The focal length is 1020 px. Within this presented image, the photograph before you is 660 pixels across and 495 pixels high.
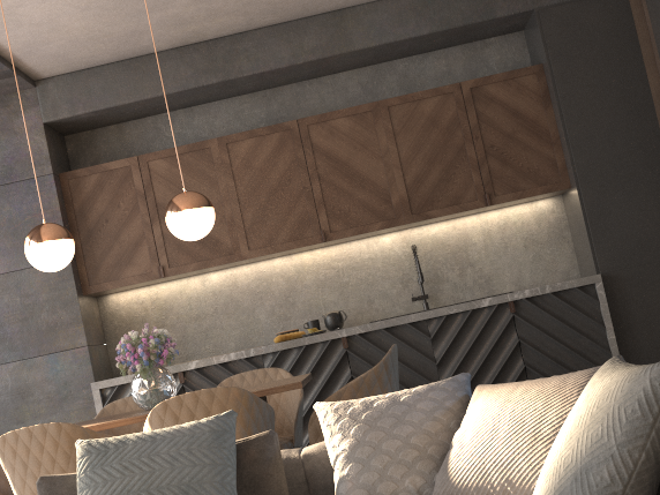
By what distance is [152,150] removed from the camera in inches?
290

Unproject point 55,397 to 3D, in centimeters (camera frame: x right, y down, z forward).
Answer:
(-184, 101, 677)

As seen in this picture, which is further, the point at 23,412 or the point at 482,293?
the point at 482,293

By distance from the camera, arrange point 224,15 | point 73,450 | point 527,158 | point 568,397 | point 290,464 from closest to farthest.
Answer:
point 568,397, point 290,464, point 73,450, point 224,15, point 527,158

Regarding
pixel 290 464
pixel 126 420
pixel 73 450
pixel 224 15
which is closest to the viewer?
pixel 290 464

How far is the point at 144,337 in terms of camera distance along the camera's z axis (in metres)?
4.76

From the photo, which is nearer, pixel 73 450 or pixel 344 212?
pixel 73 450

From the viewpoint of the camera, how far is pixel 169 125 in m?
7.38

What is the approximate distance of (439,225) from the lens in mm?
7251

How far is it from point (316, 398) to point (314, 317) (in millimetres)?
790

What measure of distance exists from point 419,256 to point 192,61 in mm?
2077

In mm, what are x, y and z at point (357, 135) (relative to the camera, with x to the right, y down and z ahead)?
(182, -760, 6972)

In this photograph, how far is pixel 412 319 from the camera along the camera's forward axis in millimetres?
6610

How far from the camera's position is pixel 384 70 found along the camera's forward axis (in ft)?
24.1

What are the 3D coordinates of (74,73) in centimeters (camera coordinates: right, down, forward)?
(-175, -119, 693)

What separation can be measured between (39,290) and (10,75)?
4.69 feet

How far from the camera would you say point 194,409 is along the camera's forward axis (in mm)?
3954

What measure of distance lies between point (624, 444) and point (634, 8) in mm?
5585

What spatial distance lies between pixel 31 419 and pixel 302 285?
208cm

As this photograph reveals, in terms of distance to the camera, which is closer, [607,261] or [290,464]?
[290,464]

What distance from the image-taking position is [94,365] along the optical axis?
684cm

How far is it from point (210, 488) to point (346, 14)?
4565 millimetres

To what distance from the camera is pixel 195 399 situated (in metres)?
3.95
